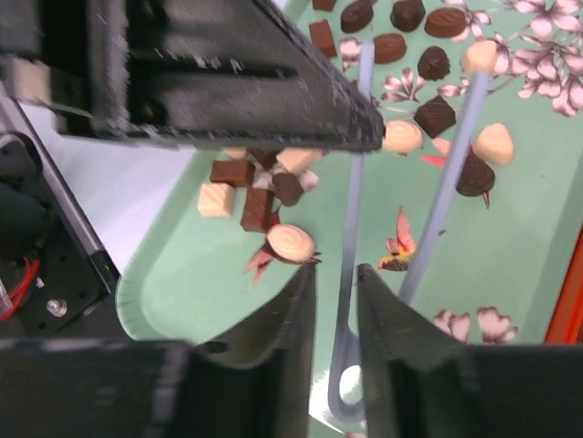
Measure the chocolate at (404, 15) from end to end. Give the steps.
True size ≈ 3.2 cm
Opposite edges: (391, 19), (424, 11)
Apparent size = √((424 − 391)² + (19 − 11)²) = 34 px
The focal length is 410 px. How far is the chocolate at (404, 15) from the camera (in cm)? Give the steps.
Distance from the camera = focal length × true size ÷ apparent size = 410 × 3.2 ÷ 34 = 38.6 cm
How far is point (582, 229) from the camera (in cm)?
29.2
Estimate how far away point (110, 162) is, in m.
0.385
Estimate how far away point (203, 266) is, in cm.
33.6
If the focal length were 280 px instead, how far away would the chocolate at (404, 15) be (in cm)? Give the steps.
Distance from the camera = focal length × true size ÷ apparent size = 280 × 3.2 ÷ 34 = 26.4 cm
